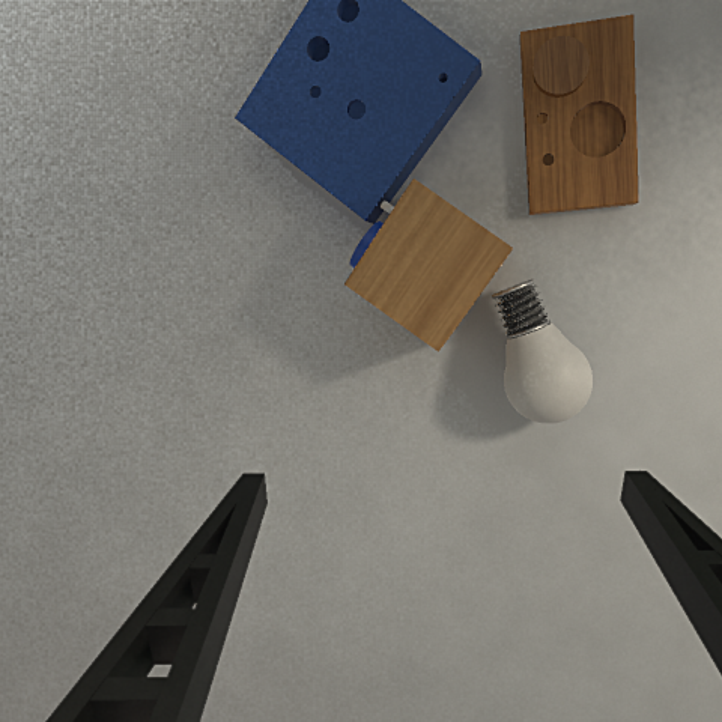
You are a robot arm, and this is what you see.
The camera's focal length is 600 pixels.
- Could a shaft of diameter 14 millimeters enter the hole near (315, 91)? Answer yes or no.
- No.
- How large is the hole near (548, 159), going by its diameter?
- Roughly 6 millimeters.
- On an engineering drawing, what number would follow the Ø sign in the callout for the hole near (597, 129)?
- Roughly 29 millimeters.
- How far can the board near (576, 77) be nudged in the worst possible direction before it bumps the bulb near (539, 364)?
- Roughly 37 millimeters.
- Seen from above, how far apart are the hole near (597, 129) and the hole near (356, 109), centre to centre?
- Roughly 131 millimeters.
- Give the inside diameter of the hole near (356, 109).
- Roughly 11 millimeters.
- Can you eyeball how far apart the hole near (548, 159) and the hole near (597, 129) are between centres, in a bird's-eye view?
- Roughly 29 millimeters.
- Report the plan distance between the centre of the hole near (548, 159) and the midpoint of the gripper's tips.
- Roughly 106 millimeters.
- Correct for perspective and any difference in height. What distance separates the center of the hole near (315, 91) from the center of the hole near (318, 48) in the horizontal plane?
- Roughly 22 millimeters.
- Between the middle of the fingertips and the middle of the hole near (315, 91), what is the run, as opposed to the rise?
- Roughly 168 millimeters.
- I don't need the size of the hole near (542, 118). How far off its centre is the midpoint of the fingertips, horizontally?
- Roughly 126 millimeters.
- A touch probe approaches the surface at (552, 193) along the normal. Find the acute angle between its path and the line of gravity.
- Roughly 0 degrees.
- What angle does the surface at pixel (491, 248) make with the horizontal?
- Roughly 0 degrees.
